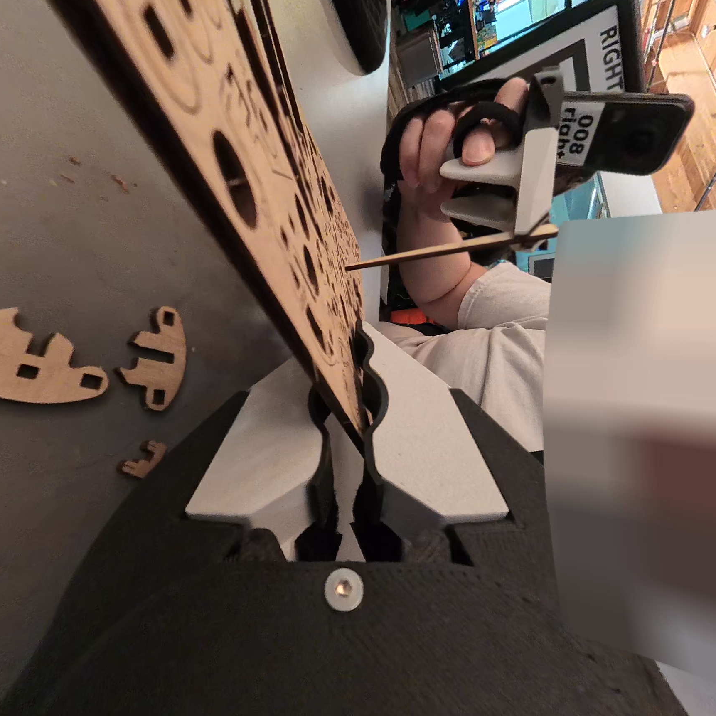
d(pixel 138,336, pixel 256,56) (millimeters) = 74
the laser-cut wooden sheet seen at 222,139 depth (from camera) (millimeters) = 48
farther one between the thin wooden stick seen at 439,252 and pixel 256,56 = thin wooden stick seen at 439,252
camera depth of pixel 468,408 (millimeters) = 89
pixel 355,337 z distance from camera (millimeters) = 126
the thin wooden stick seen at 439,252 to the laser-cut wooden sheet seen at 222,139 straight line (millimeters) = 107
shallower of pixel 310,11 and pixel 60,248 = pixel 60,248
